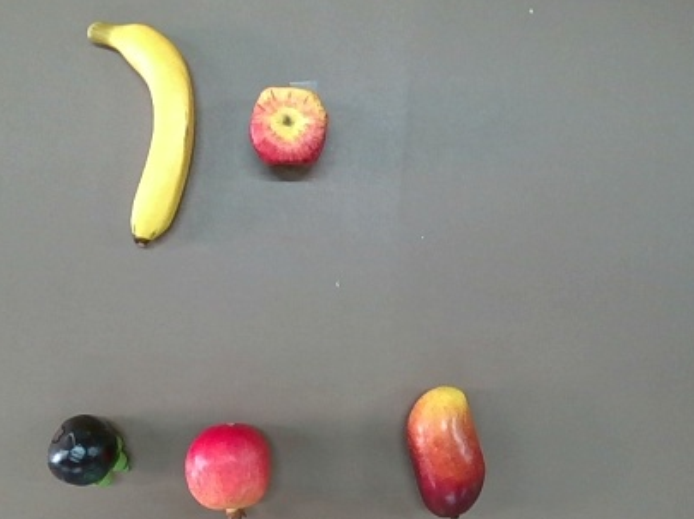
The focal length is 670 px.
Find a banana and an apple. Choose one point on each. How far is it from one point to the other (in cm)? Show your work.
Banana: at (161, 129), depth ≈ 55.9 cm
Apple: at (288, 129), depth ≈ 53.7 cm
Difference in the image plane ≈ 10.8 cm
Depth difference = 55.9 − 53.7 = 2.2 cm
Straight-line distance = √(difference in the image plane² + depth difference²) = √(10.8² + 2.2²) = 11.0 cm
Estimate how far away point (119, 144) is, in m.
0.592
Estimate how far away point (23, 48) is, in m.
0.578
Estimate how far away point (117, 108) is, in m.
0.588
